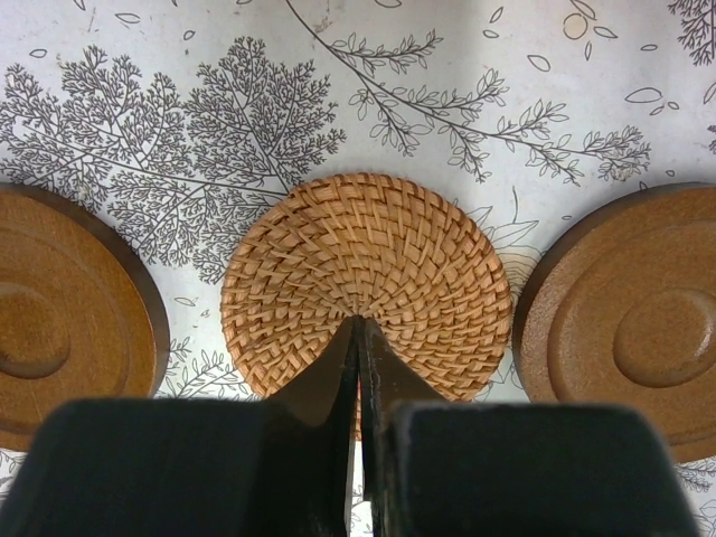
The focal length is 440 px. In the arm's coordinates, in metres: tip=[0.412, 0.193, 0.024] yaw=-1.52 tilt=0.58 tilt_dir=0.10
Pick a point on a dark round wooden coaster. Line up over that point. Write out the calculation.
Dark round wooden coaster: at (615, 316)
Going straight down, the gripper lands at: (361, 315)
Offset right in the picture: about 0.090 m
Offset up in the picture: about 0.001 m
Picture right, in the arm's axes = (cos(yaw), sin(yaw)) = (cos(-1.52), sin(-1.52)) = (0.051, -0.999)
Picture up, in the arm's axes = (-sin(yaw), cos(yaw)) = (0.999, 0.051)
Move = offset right * picture right + offset up * picture up = 0.090 * (0.051, -0.999) + 0.001 * (0.999, 0.051) = (0.006, -0.090) m
Goal = tip + move = (0.412, 0.193) + (0.006, -0.090) = (0.418, 0.103) m
Length of the move = sqrt(0.006^2 + (-0.090)^2) = 0.090 m
Lined up already (within 0.02 m)? 0.090 >= 0.02, so no
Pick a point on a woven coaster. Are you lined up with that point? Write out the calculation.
Woven coaster: at (366, 245)
Going straight down, the gripper lands at: (361, 315)
Offset right in the picture: about 0.001 m
Offset up in the picture: about 0.027 m
Picture right, in the arm's axes = (cos(yaw), sin(yaw)) = (cos(-1.52), sin(-1.52)) = (0.051, -0.999)
Picture up, in the arm's axes = (-sin(yaw), cos(yaw)) = (0.999, 0.051)
Move = offset right * picture right + offset up * picture up = 0.001 * (0.051, -0.999) + 0.027 * (0.999, 0.051) = (0.027, 0.000) m
Goal = tip + move = (0.412, 0.193) + (0.027, 0.000) = (0.439, 0.193) m
Length of the move = sqrt(0.027^2 + 0.000^2) = 0.027 m
Lined up (within 0.02 m)? 0.027 >= 0.02, so no
